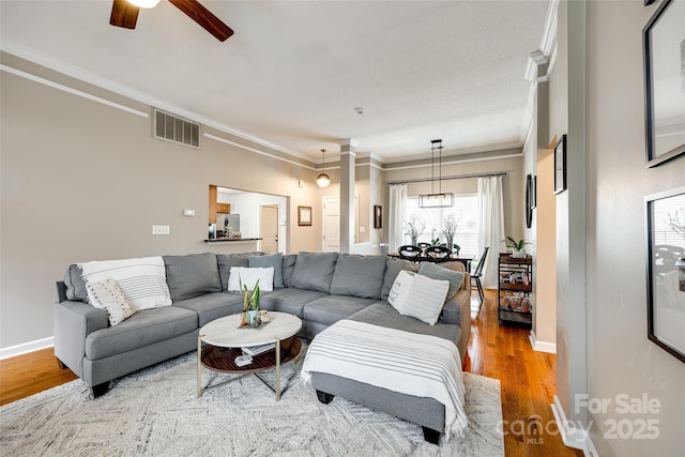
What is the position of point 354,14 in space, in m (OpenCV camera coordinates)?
(0.10, -1.71, 2.33)

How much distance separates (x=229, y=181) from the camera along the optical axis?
16.2 feet

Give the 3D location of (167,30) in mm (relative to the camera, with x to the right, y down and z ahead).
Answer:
(-1520, -1720, 2537)

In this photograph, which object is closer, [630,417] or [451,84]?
[630,417]

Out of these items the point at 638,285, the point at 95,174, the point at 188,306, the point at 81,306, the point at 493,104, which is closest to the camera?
the point at 638,285

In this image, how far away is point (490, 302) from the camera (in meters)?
4.93

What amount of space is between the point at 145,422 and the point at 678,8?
3075 mm

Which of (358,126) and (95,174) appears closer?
(95,174)

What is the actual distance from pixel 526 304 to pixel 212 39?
4.50 meters

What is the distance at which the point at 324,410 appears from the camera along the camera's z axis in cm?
195

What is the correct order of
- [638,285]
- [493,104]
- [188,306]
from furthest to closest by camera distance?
[493,104] → [188,306] → [638,285]

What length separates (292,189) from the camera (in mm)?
6352

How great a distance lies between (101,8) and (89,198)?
198cm

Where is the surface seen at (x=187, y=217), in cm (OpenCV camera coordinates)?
(-229, -16, 432)

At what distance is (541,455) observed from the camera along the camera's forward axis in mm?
1605

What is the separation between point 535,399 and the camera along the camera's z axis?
6.96 feet

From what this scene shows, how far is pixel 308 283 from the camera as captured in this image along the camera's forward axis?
3561 mm

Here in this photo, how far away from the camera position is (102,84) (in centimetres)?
338

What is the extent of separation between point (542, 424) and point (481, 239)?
15.0 feet

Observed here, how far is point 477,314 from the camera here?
4273 millimetres

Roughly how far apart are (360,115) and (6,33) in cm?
372

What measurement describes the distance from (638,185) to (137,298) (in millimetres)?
3483

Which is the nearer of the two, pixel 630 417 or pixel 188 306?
pixel 630 417
